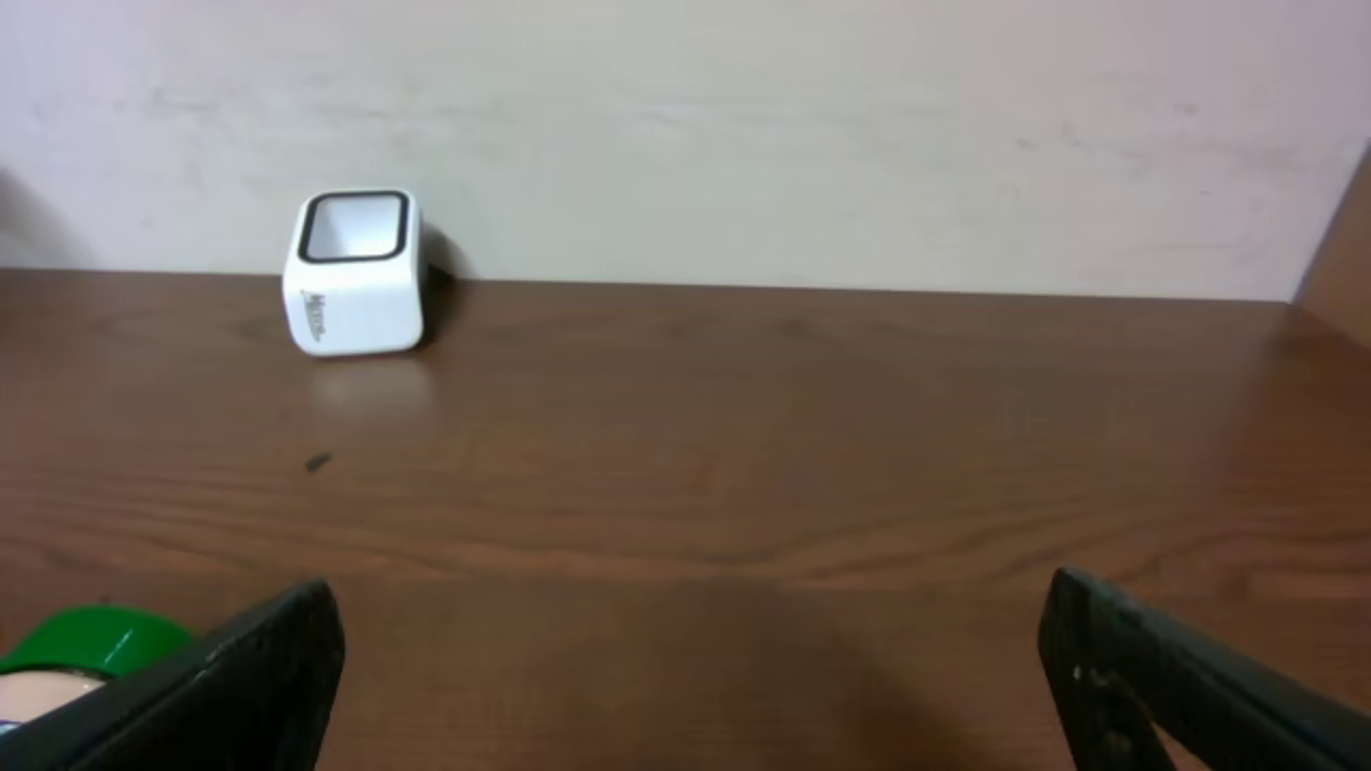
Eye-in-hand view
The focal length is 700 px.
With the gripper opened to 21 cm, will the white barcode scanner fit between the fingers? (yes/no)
yes
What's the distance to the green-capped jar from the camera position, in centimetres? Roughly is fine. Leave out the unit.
21
